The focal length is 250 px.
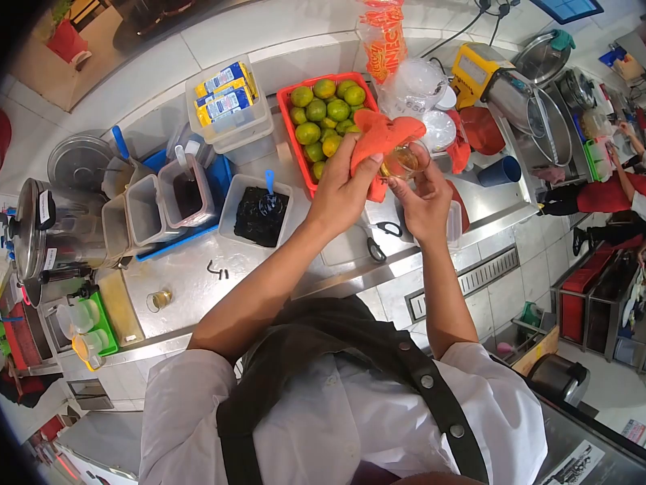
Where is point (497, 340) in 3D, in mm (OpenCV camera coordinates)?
(1320, 764, 1458)

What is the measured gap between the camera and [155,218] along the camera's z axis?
56.8cm

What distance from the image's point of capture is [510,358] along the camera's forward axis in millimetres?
1116

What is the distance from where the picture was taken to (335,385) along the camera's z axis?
21.4 centimetres

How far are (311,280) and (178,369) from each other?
425mm

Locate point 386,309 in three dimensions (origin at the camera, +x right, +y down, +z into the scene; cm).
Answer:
(38.6, 41.1, 145.3)

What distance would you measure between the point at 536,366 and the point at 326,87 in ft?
5.980

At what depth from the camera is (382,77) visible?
1.619 ft

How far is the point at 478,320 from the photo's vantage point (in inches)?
58.61

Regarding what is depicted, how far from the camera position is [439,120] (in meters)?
0.508

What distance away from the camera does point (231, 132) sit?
429 millimetres

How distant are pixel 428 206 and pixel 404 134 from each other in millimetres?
105

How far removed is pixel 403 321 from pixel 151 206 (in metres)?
1.430

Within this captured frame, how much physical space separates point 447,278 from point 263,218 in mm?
413

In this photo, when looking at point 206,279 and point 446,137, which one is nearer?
point 446,137

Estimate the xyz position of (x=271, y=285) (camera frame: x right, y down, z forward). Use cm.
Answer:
(-6.6, 5.4, 30.8)

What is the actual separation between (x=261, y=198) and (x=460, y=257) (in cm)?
137.4

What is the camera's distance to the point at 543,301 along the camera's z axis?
1.476 metres

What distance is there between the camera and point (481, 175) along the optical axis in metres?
0.645
